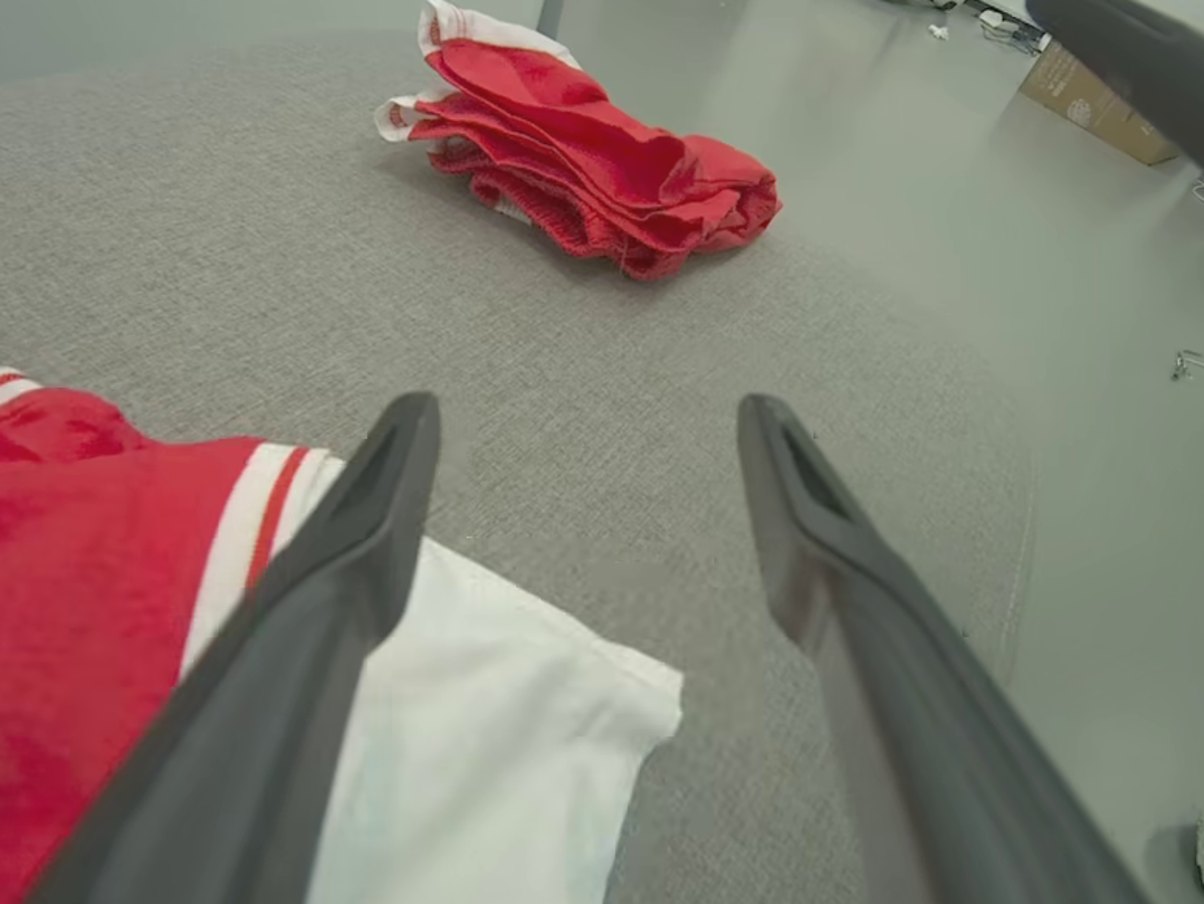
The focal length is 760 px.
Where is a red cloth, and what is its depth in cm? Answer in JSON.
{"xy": [637, 194], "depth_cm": 31.3}
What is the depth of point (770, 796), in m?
0.20
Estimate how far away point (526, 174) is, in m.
0.32
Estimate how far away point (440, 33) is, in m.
0.33
